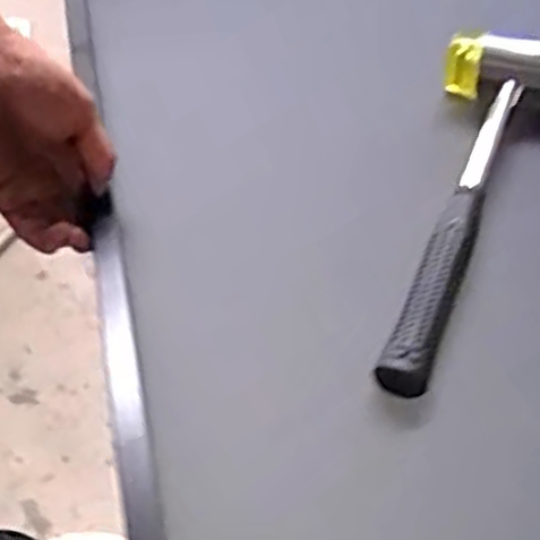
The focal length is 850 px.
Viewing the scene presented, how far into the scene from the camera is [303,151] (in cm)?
132.2

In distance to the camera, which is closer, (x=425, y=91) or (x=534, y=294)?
(x=534, y=294)

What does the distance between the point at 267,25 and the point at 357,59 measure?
0.193 meters

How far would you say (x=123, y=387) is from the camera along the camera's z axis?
1.483ft

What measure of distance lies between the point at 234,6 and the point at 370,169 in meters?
0.459

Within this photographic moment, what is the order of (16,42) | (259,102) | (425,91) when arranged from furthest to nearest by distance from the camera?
(259,102) > (425,91) > (16,42)

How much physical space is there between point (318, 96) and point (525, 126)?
2.577 feet

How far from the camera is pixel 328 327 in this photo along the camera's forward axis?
1094 millimetres

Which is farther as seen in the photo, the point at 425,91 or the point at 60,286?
the point at 60,286

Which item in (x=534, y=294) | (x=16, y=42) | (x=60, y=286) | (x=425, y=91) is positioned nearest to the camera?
(x=16, y=42)

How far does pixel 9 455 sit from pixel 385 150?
2.478 feet

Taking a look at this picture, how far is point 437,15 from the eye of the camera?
1.222 meters

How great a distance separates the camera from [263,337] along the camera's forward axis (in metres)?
1.180

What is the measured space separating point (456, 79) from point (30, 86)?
29.7 centimetres

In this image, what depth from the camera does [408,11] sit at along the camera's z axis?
1270 mm

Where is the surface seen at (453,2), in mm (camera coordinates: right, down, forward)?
(258, -372, 1207)

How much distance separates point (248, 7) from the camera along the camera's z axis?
149.4 centimetres

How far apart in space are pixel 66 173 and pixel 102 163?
0.094 ft

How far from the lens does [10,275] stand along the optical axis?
1.647 meters

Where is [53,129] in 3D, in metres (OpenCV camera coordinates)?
(-0.127, -0.082, 0.518)

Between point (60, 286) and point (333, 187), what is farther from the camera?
point (60, 286)

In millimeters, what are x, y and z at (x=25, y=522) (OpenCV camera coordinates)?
(-363, 378, 1275)

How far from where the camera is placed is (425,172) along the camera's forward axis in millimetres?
1175
